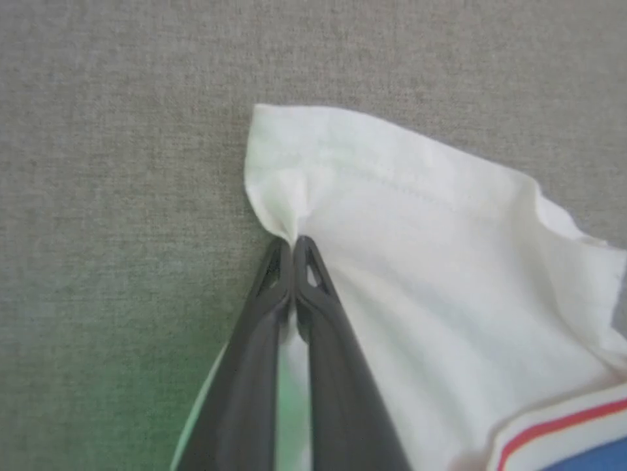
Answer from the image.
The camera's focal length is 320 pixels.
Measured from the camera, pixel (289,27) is 10 centimeters away.
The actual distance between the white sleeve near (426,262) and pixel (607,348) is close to 7 centimeters.
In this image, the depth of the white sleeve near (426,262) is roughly 11 centimeters.
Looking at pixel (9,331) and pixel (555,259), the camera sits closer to pixel (9,331).
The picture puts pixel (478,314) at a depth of 11 centimeters.
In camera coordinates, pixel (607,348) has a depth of 12 centimeters.
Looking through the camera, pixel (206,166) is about 9 centimeters away.
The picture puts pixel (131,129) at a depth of 9 centimeters.
